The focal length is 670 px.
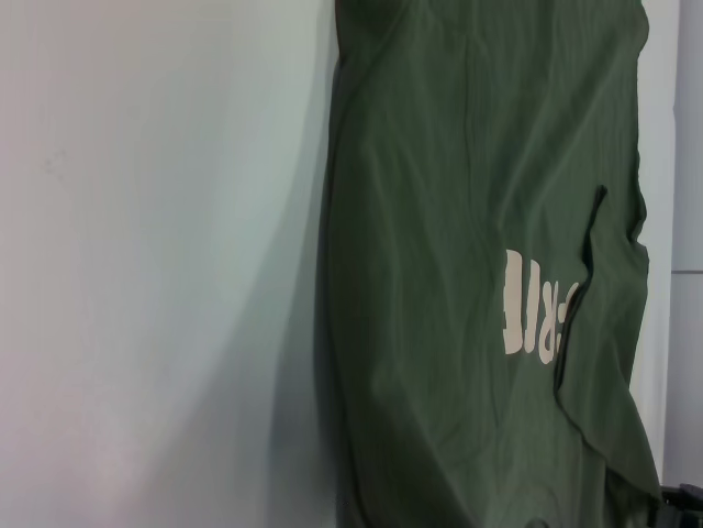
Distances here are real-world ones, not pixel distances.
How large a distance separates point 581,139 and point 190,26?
0.345 meters

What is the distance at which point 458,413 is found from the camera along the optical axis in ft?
0.871

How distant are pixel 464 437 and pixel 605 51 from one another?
342 mm

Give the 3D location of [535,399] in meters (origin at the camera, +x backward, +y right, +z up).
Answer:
(-0.380, 0.108, -0.074)

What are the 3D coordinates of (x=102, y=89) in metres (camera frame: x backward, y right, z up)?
(-0.141, -0.050, 0.037)

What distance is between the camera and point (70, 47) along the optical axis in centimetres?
13.4

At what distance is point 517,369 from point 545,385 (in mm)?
58

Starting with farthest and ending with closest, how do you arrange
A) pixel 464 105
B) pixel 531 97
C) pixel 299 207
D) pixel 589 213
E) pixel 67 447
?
pixel 589 213, pixel 531 97, pixel 464 105, pixel 299 207, pixel 67 447

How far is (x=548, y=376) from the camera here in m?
0.402

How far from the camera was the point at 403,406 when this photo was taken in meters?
0.221

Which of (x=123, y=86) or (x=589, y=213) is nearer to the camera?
(x=123, y=86)

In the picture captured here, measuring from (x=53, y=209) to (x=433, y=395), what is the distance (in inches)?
6.16

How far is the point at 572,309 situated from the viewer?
437 millimetres

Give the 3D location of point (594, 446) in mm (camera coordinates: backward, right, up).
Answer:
(-464, 172, -122)

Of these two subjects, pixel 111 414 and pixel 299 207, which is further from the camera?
pixel 299 207

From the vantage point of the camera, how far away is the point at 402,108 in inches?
8.49

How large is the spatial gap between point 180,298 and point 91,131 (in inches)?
1.70

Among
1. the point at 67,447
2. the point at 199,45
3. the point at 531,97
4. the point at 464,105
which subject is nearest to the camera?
the point at 67,447

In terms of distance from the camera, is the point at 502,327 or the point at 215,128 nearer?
the point at 215,128

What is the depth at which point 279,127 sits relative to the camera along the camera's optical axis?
0.624ft

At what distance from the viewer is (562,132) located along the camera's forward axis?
0.405 m

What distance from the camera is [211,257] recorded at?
0.551ft

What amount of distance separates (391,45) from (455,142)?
7.5 centimetres
